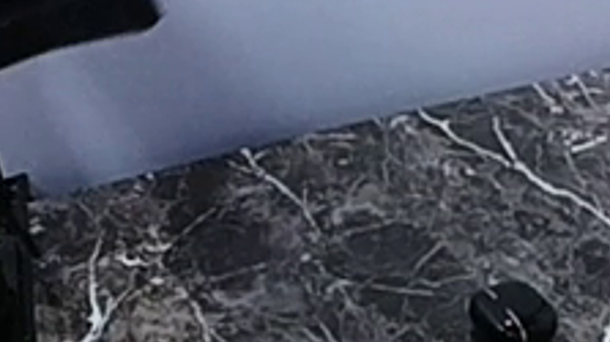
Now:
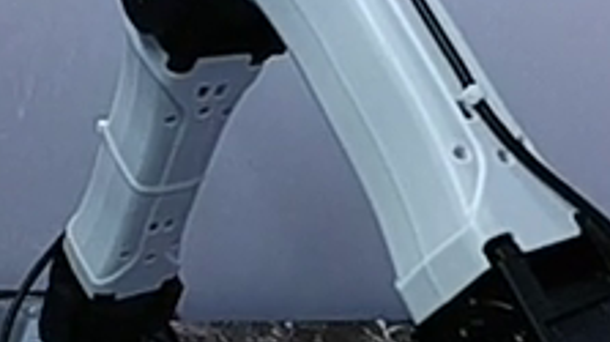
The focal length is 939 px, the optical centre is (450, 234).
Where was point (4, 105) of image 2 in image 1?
out of view
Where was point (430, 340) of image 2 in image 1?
moved
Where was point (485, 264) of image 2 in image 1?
moved
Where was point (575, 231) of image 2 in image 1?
moved
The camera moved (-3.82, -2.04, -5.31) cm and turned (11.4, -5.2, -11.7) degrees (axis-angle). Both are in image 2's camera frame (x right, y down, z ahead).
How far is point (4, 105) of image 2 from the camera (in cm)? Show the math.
Same point in image 1: out of view, so can't triangulate
Depth ≈ 75.1 cm
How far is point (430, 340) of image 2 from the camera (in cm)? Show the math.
Same point in image 1: it moved, so can't triangulate
Depth ≈ 33.5 cm
